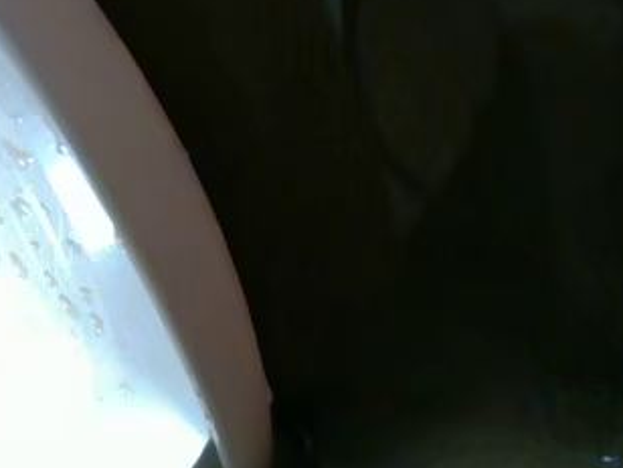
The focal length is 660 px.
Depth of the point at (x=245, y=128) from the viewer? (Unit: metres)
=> Depth: 0.076 m.
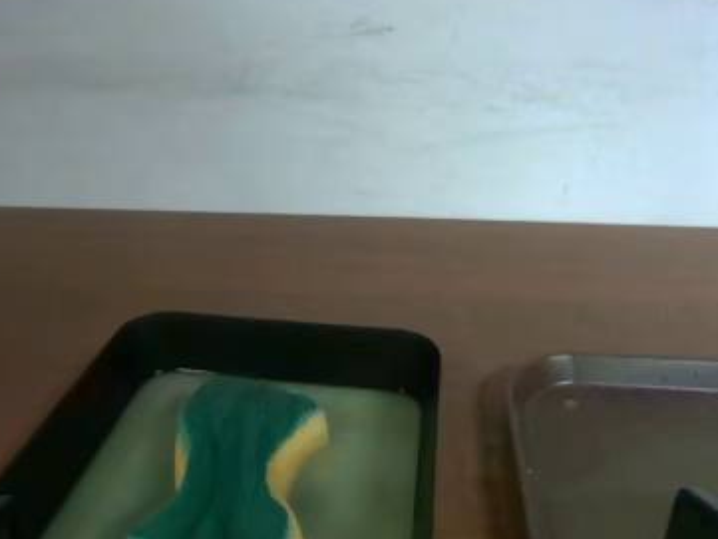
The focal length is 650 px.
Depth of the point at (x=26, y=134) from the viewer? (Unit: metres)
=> Depth: 0.628 m.
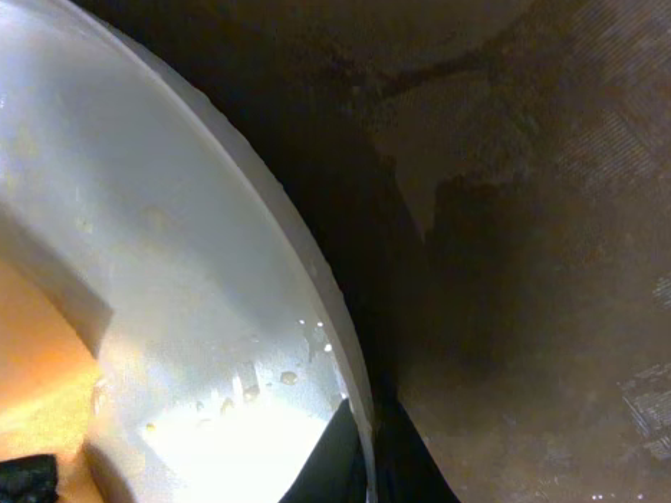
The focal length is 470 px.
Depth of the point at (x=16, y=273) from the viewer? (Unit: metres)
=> Depth: 0.131 m.
